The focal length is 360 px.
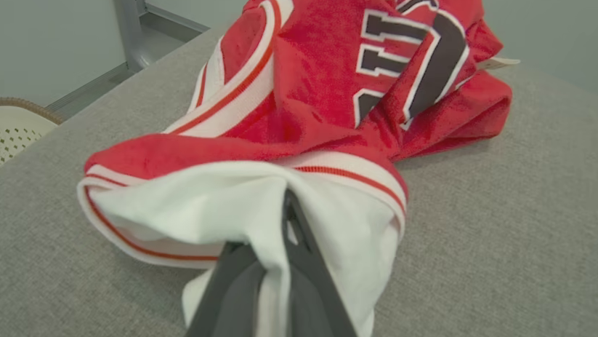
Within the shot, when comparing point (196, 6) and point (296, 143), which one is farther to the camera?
point (196, 6)

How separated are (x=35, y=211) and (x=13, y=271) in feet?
0.106

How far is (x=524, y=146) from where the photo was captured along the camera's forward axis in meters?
0.240

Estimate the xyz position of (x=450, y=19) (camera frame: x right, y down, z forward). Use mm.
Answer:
(74, -74, 185)

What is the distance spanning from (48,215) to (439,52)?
0.684 ft

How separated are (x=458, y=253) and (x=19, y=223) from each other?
0.711ft

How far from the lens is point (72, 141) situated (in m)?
0.199

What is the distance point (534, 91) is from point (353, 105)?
0.655 feet

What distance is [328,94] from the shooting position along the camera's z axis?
0.167 metres

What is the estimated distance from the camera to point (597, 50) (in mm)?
571

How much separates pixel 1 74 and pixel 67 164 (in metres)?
0.444

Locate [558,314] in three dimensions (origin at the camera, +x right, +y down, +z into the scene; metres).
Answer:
(0.117, 0.066, 0.165)

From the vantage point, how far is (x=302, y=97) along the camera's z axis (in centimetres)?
15.6

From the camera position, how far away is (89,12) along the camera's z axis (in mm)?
566

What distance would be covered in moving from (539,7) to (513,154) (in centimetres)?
47.2

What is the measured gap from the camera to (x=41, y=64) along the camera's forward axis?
524 millimetres

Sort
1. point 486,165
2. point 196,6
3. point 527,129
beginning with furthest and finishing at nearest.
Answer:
point 196,6 > point 527,129 > point 486,165

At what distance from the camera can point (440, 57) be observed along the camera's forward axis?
180mm

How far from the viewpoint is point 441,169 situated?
214 millimetres

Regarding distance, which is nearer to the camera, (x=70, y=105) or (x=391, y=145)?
(x=391, y=145)

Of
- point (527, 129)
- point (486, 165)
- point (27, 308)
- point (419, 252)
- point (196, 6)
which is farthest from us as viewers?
point (196, 6)

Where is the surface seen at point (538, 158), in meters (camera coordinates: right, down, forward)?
(0.148, -0.006, 0.234)
